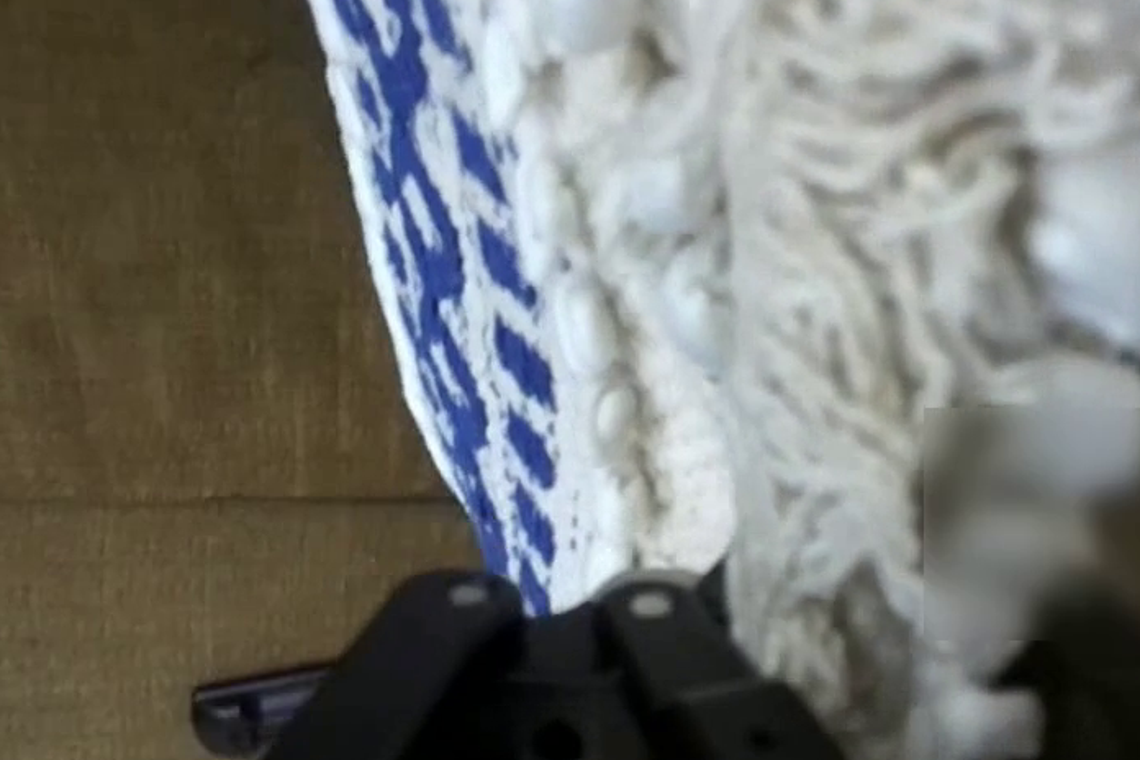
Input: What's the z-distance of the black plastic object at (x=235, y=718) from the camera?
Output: Its depth is about 67.7 cm.
